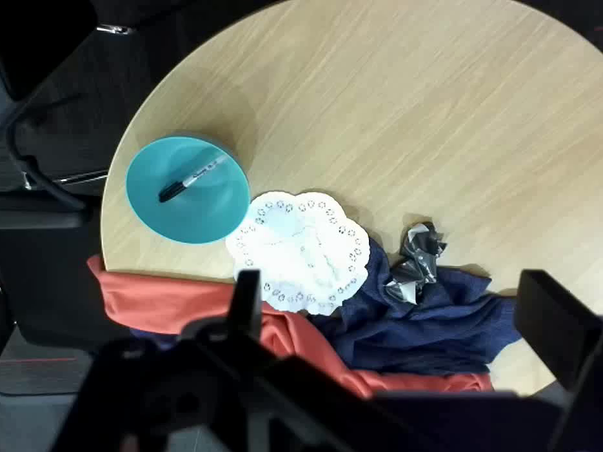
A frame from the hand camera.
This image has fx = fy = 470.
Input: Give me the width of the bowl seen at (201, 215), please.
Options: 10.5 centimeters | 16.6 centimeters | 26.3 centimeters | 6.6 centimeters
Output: 16.6 centimeters
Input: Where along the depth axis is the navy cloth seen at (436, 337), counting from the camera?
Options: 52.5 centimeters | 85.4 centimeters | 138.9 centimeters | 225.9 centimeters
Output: 85.4 centimeters
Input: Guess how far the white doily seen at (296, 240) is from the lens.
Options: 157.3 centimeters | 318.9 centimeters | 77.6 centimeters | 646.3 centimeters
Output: 77.6 centimeters
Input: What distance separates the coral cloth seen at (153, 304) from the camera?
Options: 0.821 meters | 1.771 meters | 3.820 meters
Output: 0.821 meters
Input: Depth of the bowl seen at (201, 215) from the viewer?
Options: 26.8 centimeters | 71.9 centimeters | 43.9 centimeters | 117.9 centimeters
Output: 71.9 centimeters
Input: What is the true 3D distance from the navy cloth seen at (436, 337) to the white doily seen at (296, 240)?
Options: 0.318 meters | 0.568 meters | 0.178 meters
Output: 0.318 meters
